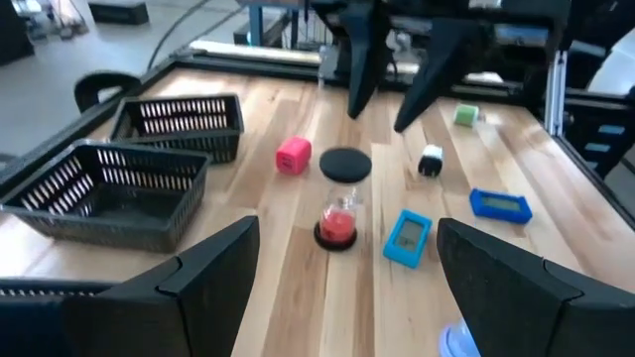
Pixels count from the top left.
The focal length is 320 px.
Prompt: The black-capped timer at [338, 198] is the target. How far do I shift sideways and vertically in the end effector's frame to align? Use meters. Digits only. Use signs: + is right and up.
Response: 0.007, -0.063

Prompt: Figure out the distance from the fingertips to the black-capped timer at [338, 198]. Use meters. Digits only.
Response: 0.194

